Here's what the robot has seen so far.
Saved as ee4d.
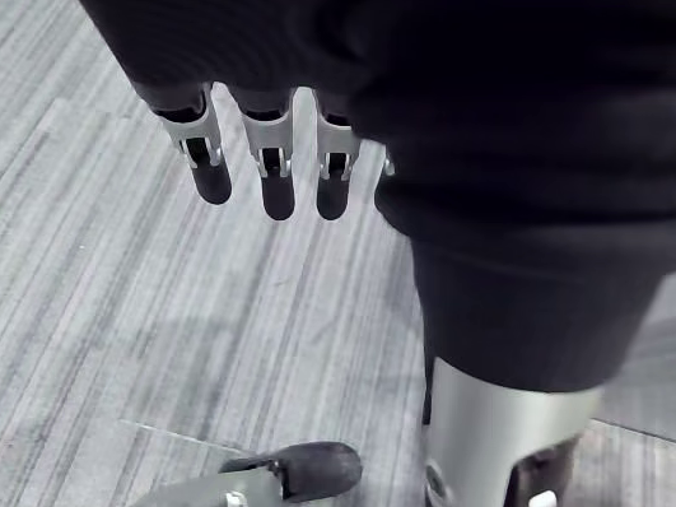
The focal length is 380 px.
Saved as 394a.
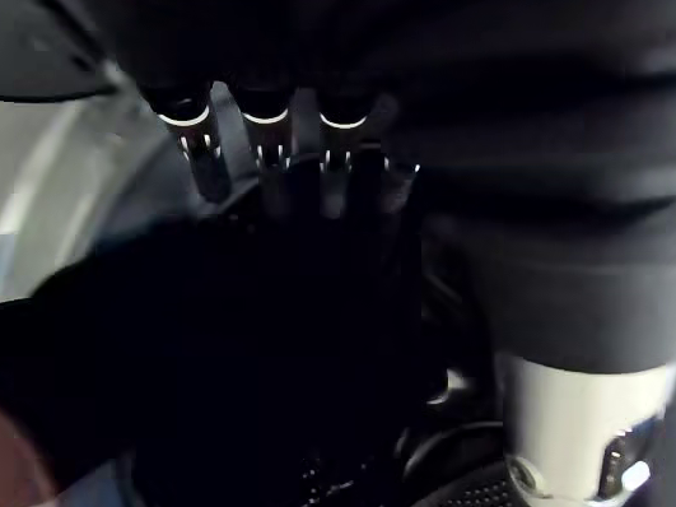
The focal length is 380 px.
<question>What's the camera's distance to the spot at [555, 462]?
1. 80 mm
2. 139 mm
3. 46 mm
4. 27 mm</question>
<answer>1.</answer>
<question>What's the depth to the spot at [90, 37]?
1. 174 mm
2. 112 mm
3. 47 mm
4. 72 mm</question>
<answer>1.</answer>
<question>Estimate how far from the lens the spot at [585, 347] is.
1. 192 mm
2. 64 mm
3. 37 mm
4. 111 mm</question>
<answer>2.</answer>
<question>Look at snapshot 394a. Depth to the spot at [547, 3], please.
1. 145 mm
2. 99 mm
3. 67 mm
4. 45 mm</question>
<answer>4.</answer>
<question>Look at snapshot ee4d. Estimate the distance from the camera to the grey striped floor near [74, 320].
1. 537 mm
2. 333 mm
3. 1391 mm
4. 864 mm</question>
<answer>1.</answer>
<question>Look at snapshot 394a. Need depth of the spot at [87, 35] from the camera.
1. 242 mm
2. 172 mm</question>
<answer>2.</answer>
